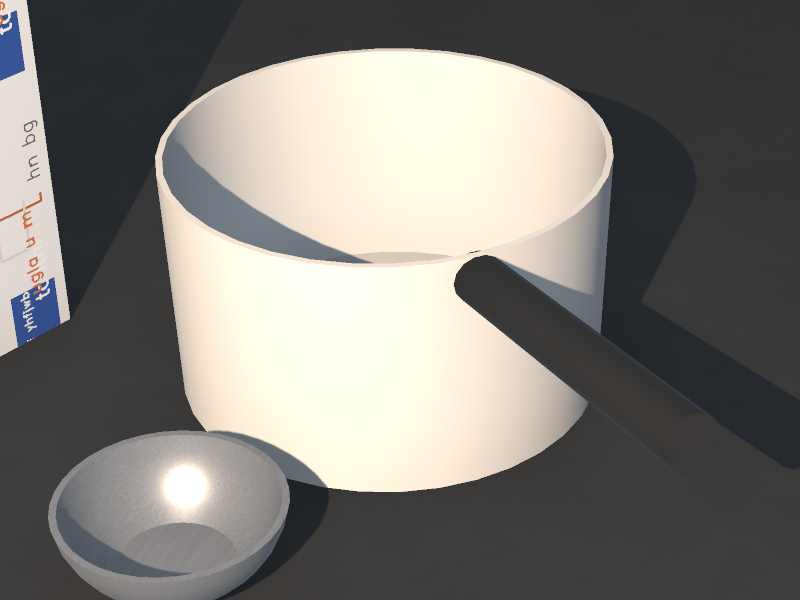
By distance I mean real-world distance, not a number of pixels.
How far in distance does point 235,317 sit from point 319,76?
0.17m

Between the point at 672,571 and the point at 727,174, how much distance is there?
33.3 centimetres

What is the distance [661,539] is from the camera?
792 millimetres

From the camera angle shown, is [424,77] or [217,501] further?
[424,77]

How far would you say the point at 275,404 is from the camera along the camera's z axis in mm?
810

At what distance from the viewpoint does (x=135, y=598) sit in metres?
0.73

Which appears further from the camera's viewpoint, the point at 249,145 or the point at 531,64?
the point at 531,64

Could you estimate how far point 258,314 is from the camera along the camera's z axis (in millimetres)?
787

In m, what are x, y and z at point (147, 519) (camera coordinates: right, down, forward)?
(-0.105, 0.091, 0.800)

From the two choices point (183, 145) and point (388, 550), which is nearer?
point (388, 550)

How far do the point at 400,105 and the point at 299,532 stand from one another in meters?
0.24

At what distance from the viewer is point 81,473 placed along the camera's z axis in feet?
2.57

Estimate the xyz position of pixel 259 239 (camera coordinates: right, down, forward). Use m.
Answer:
(-0.069, -0.030, 0.947)

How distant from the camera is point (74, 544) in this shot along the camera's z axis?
767mm

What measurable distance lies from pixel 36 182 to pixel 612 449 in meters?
0.29

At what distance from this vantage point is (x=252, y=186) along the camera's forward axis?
0.93m

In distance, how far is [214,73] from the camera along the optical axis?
3.827ft
